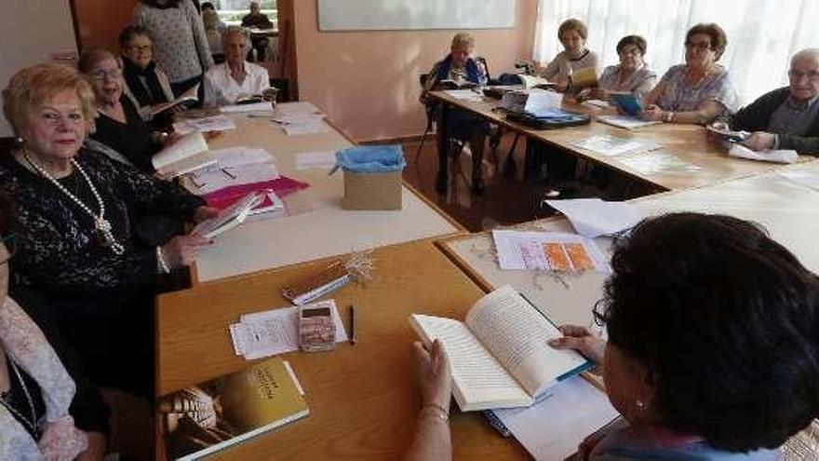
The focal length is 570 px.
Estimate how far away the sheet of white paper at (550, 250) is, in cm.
167.1
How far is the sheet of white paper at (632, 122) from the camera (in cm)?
329.9
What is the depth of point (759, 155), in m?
2.615
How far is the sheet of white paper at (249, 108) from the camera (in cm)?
346.1
